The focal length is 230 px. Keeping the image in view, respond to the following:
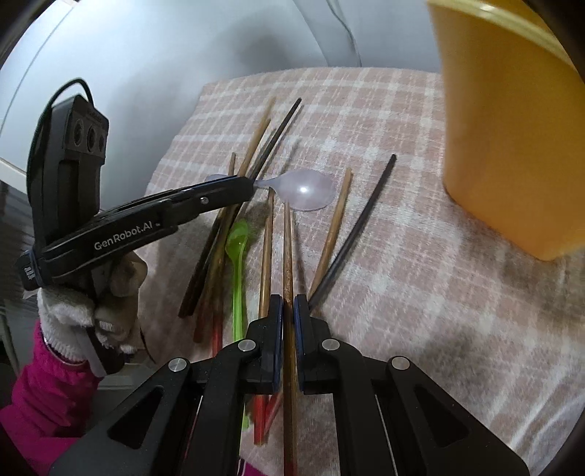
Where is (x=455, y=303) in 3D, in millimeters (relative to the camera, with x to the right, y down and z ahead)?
(102, 37, 106)

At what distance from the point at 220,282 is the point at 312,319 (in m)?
0.114

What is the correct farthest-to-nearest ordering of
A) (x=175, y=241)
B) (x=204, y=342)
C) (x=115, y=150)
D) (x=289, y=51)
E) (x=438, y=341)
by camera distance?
1. (x=289, y=51)
2. (x=115, y=150)
3. (x=175, y=241)
4. (x=204, y=342)
5. (x=438, y=341)

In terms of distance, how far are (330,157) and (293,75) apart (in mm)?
169

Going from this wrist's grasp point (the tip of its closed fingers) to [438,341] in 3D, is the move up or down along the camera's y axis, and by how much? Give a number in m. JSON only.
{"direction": "down", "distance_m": 0.023}

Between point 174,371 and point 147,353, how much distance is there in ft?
0.709

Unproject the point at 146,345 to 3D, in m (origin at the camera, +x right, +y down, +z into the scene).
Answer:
(-0.174, 0.125, 0.215)

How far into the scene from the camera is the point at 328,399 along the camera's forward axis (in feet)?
0.398

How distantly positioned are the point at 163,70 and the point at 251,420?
504 mm

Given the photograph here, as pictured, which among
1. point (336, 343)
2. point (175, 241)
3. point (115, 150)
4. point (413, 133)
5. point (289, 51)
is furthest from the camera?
point (289, 51)

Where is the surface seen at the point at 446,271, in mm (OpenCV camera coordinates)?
(99, 17, 115)

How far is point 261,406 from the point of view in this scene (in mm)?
129

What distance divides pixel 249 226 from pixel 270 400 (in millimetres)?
142

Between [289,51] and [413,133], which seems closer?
[413,133]

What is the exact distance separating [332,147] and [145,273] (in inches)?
7.32

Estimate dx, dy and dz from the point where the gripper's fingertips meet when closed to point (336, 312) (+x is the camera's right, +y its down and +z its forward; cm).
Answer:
(3.0, 0.9, 1.0)

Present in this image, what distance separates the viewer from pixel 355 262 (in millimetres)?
145

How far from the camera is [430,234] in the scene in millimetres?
126

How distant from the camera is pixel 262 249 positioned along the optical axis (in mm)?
179

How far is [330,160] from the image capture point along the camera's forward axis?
0.177m

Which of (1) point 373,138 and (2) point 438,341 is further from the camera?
(1) point 373,138

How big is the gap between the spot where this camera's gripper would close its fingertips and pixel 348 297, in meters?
0.039

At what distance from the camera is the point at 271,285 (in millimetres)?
166

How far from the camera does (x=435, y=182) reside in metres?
0.132

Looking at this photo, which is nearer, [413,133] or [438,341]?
[438,341]

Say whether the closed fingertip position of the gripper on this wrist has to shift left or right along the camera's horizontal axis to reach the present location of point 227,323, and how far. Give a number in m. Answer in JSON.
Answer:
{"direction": "left", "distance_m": 0.052}

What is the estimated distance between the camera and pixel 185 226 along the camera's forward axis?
235mm
